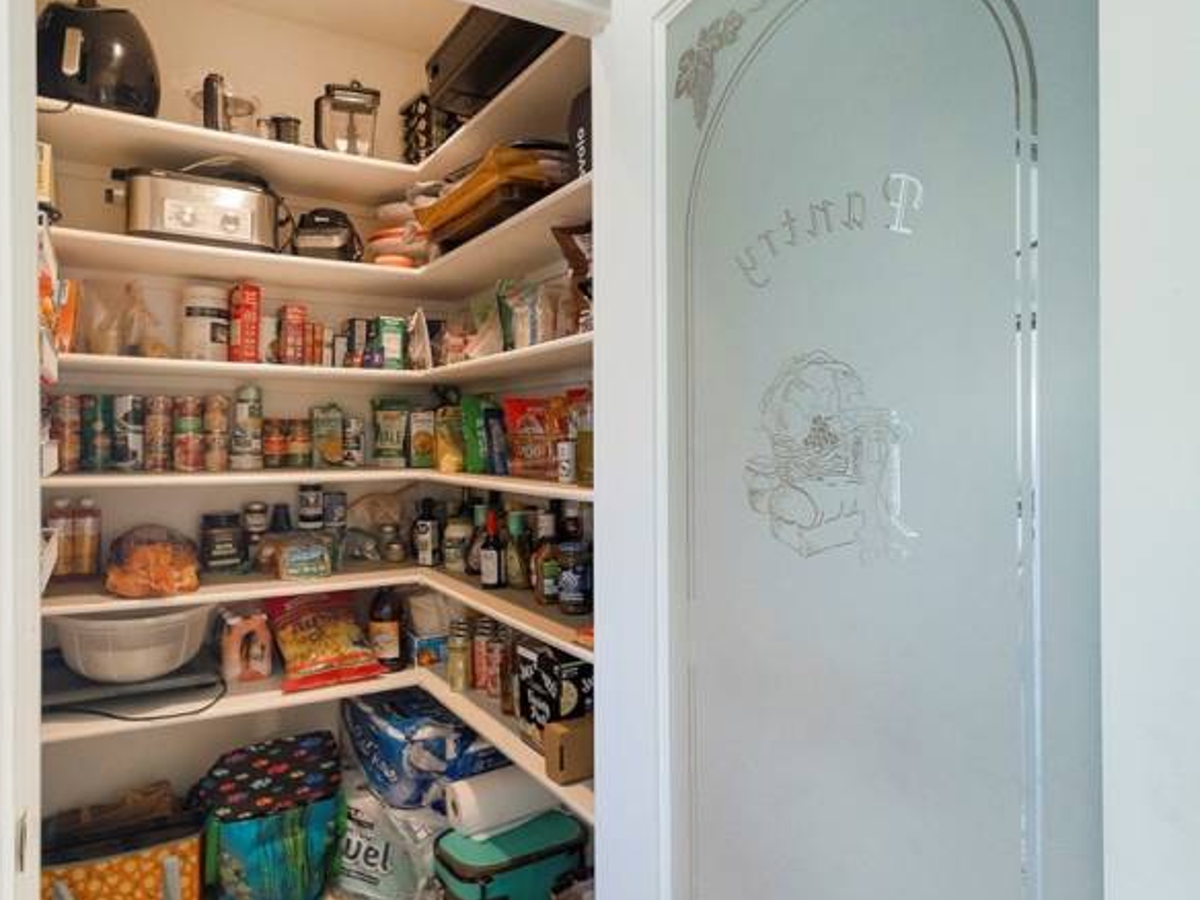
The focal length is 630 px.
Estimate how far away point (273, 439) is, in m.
1.958
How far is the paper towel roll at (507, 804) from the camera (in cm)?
165.7
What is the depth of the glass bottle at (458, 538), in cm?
201.5
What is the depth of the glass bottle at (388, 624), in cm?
205.7
